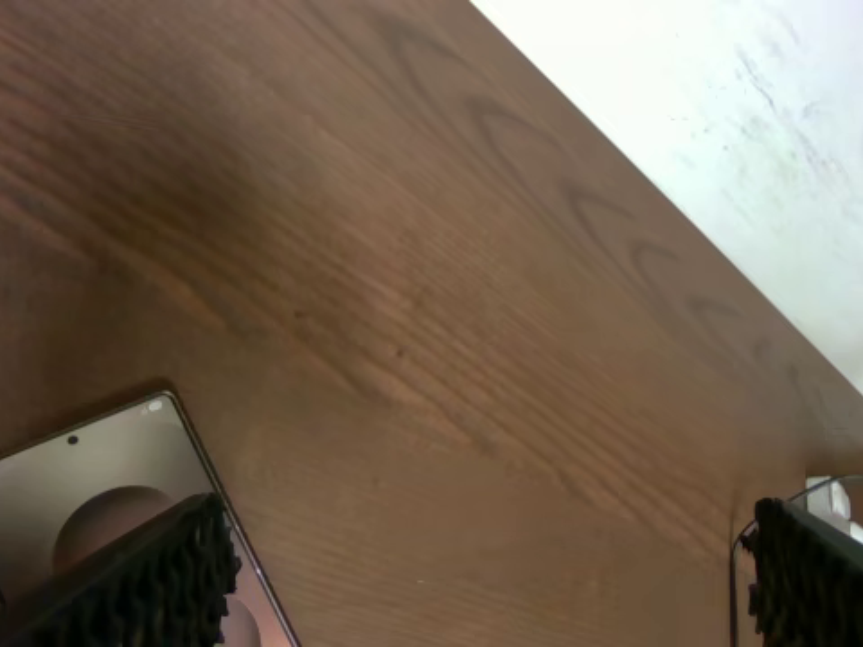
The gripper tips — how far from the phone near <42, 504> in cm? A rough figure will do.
21 centimeters.
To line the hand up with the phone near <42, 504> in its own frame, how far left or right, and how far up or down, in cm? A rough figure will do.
Left 17 centimeters, then down 8 centimeters.
